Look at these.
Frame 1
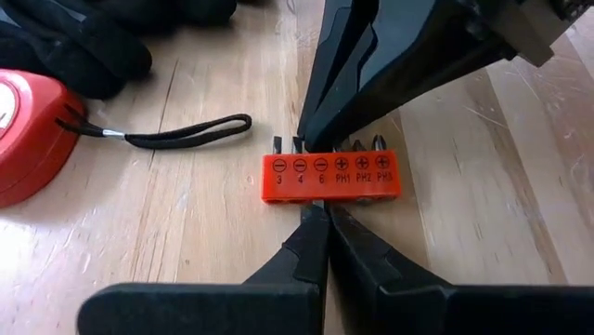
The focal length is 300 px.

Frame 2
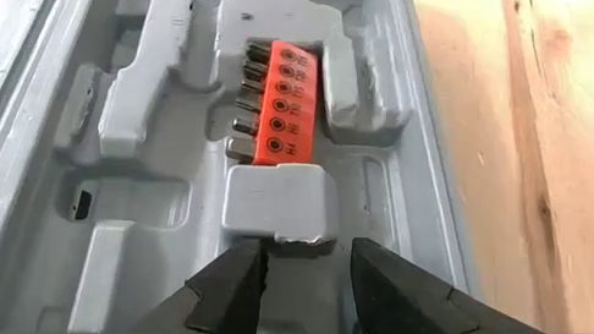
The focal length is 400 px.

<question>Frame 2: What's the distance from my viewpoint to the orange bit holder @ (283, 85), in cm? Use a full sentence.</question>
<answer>The distance between the camera and the orange bit holder @ (283, 85) comes out to 13.3 centimetres.</answer>
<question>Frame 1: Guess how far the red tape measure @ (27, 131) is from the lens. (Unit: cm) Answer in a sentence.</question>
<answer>The scene depth at the red tape measure @ (27, 131) is 11.2 centimetres.</answer>
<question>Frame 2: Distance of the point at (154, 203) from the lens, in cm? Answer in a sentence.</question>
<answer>The distance between the lens and the point at (154, 203) is 12.2 centimetres.</answer>
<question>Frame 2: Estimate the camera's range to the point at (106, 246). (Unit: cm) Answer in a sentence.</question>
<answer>Relative to the camera, the point at (106, 246) sits at a depth of 10.9 centimetres.</answer>
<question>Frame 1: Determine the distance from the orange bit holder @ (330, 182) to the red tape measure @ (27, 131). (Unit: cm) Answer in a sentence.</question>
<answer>The distance separating the orange bit holder @ (330, 182) and the red tape measure @ (27, 131) is roughly 11.5 centimetres.</answer>
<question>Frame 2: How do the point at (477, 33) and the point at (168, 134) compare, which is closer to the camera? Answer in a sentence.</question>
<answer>Checking the point at (477, 33) against the point at (168, 134), the one with less depth is the point at (168, 134).</answer>
